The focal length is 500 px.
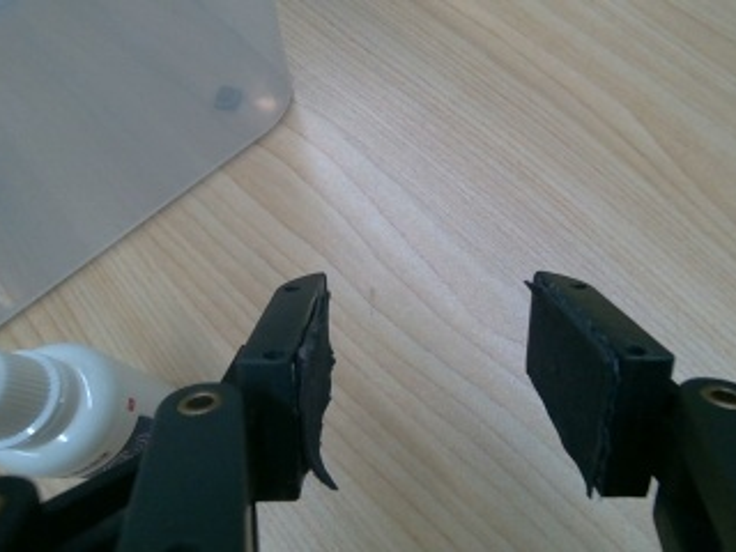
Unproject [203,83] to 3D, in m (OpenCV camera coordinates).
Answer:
(-0.054, -0.063, 0.166)

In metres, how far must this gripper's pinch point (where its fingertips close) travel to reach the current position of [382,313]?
0.063

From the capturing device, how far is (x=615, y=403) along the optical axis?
0.069m

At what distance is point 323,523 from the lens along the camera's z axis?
5.89 inches

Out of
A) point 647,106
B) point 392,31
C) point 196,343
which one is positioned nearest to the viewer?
point 196,343

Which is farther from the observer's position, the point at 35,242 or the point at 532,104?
the point at 532,104

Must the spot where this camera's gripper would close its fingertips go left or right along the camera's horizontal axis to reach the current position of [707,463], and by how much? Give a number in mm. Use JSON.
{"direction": "right", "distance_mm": 26}

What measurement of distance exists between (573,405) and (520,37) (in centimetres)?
19.4

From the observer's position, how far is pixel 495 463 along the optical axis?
0.505 feet

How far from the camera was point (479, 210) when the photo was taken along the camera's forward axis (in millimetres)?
189

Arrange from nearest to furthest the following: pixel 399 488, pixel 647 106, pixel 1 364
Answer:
pixel 1 364
pixel 399 488
pixel 647 106

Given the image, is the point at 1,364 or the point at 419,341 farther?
the point at 419,341

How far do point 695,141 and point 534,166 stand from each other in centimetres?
6.8

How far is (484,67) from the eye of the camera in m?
0.216

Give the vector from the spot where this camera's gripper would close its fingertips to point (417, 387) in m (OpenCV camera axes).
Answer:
(0.003, 0.030, 0.052)

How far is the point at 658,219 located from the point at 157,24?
18.1 centimetres

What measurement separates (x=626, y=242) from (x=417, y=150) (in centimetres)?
8.7

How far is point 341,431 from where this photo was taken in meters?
0.160

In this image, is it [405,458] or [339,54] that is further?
[339,54]

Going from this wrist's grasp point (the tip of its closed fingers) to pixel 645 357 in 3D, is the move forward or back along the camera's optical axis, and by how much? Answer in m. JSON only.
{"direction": "back", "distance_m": 0.045}

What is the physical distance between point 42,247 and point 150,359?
0.050 meters

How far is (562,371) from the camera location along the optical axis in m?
0.085

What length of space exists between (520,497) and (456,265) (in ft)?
0.259

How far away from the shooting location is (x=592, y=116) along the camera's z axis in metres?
0.204

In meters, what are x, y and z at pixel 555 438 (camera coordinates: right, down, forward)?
(0.059, 0.051, 0.156)

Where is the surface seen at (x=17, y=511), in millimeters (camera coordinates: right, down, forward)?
(-37, 25, 54)

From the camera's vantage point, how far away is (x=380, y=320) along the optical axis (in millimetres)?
173
